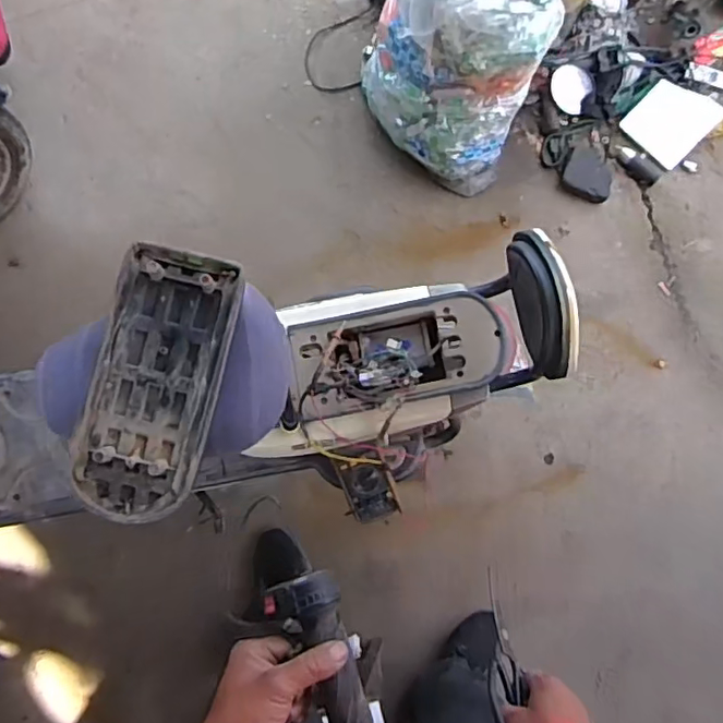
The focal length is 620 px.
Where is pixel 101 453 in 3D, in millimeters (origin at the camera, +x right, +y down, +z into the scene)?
(-275, 97, 665)

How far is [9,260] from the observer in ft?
5.04

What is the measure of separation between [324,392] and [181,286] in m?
0.28

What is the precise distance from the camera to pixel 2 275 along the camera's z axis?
152.1cm

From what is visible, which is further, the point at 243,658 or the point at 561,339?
the point at 561,339

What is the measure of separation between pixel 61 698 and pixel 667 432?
1436 millimetres

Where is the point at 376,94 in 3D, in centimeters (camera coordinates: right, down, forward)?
(3.6, -61.2, 141.1)

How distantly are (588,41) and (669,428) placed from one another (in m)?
0.94

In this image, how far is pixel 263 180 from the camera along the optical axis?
1.58 meters

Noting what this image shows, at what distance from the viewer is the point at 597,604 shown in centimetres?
129.3

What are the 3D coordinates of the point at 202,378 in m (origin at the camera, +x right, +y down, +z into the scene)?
(-0.175, 0.019, 0.686)

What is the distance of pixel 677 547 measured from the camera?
134.9 centimetres

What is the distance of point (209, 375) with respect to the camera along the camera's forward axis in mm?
686

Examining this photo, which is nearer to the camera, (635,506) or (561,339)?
(561,339)

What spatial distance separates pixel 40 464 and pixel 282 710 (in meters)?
0.81

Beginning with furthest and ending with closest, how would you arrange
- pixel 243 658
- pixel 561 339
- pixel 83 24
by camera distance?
pixel 83 24 → pixel 561 339 → pixel 243 658

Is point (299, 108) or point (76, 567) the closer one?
point (76, 567)

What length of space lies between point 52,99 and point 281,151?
625 millimetres

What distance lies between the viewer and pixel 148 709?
4.319 feet

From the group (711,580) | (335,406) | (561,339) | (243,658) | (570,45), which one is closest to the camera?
(243,658)

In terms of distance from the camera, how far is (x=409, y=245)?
4.986ft

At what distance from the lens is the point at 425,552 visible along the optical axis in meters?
1.38

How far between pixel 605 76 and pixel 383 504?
115.9cm
